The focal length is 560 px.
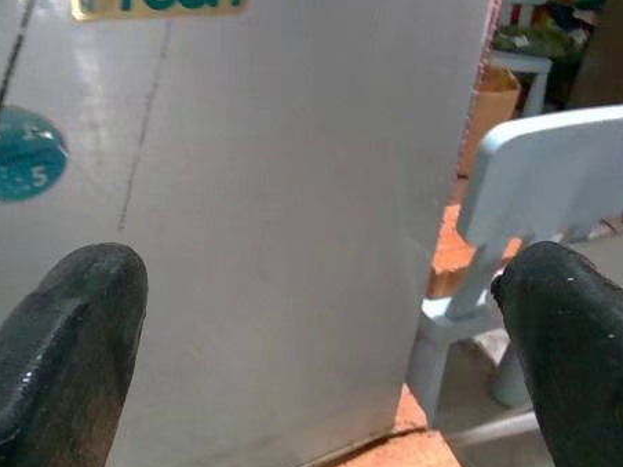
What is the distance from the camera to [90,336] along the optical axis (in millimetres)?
70

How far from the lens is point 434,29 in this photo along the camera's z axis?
45.6 cm

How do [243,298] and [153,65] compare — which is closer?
[153,65]

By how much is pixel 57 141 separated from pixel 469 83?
35.1cm

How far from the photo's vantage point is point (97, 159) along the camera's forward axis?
0.377m

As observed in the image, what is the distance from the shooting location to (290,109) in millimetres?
428

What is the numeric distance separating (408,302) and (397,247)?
0.317 ft

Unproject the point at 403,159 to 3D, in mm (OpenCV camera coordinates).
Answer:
(83, -68, 516)

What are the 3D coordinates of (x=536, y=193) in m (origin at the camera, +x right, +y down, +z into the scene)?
(0.302, -0.053, 0.764)

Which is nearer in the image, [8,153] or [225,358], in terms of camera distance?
[8,153]

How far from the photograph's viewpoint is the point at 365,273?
0.578m

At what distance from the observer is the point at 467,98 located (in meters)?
0.518

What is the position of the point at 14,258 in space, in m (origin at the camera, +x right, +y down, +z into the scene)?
(-0.214, 0.018, 0.387)

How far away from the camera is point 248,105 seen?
40.9 cm

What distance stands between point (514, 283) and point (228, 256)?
0.390 metres

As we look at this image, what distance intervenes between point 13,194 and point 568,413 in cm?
37.4

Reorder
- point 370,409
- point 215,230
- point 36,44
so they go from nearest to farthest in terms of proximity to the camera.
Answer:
point 36,44
point 215,230
point 370,409

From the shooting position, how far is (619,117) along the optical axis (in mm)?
750

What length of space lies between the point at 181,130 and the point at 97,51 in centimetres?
7.8

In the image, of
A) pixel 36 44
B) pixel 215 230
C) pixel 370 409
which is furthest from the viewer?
pixel 370 409

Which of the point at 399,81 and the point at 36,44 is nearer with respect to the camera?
the point at 36,44

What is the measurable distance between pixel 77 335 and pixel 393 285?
561mm

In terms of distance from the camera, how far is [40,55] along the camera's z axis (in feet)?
1.078
